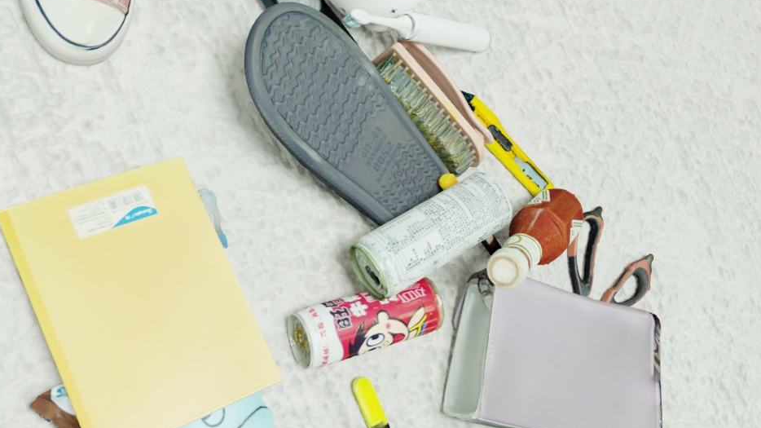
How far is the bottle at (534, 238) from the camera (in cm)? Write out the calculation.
Edges: (492, 283), (577, 198)
Actual size across the view ≈ 11.5 cm
Size in pixels = √((577 - 492)² + (283 - 198)²) = 120 px
Focal length ≈ 750 px
Depth = focal length · actual size / size in pixels = 750 · 11.5 / 120 = 71.9 cm
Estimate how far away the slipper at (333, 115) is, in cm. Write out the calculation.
Edges: (261, 13), (404, 212)
Actual size across the view ≈ 22.2 cm
Size in pixels = √((404 - 261)² + (212 - 13)²) = 245 px
Depth = focal length · actual size / size in pixels = 750 · 22.2 / 245 = 68.0 cm
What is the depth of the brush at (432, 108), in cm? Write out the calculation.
Edges: (391, 45), (479, 165)
Actual size across the view ≈ 14.5 cm
Size in pixels = √((479 - 391)² + (165 - 45)²) = 149 px
Depth = focal length · actual size / size in pixels = 750 · 14.5 / 149 = 73.0 cm
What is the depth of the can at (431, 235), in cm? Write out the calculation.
Edges: (358, 278), (503, 191)
Actual size across the view ≈ 15.1 cm
Size in pixels = √((503 - 358)² + (278 - 191)²) = 169 px
Depth = focal length · actual size / size in pixels = 750 · 15.1 / 169 = 67.0 cm
